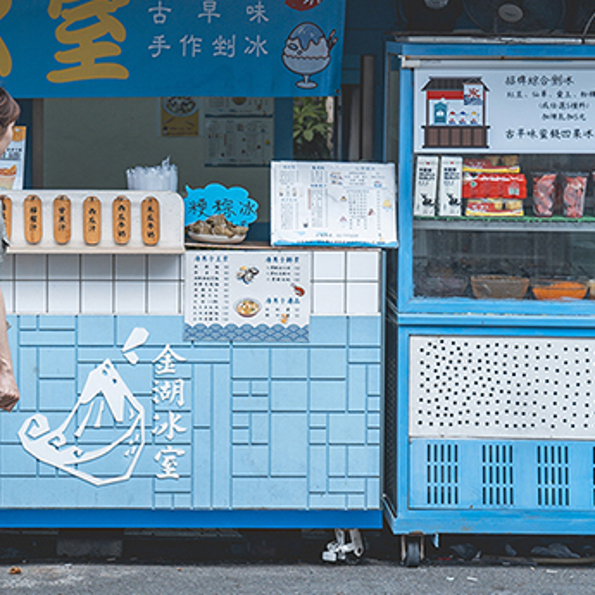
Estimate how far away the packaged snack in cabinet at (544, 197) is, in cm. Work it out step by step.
Edges: (545, 173), (542, 216)
Real span ≈ 20.2 cm
Apparent span = √((545 − 542)² + (216 − 173)²) = 43 px
Focal length ≈ 1180 px
Distance = focal length × real span ÷ apparent span = 1180 × 20.2 ÷ 43 = 554.3 cm
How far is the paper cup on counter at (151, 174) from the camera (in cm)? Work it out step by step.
Edges: (125, 174), (177, 174)
Real span ≈ 23.7 cm
Apparent span = 177 − 125 = 52 px
Distance = focal length × real span ÷ apparent span = 1180 × 23.7 ÷ 52 = 537.8 cm
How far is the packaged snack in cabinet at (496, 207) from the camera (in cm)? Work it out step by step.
Edges: (464, 207), (523, 207)
Real span ≈ 27.7 cm
Apparent span = 523 − 464 = 59 px
Distance = focal length × real span ÷ apparent span = 1180 × 27.7 ÷ 59 = 554.0 cm
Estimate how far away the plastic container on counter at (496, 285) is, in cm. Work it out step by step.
Edges: (470, 286), (528, 287)
Real span ≈ 26.9 cm
Apparent span = √((528 − 470)² + (287 − 286)²) = 58 px
Distance = focal length × real span ÷ apparent span = 1180 × 26.9 ÷ 58 = 547.3 cm
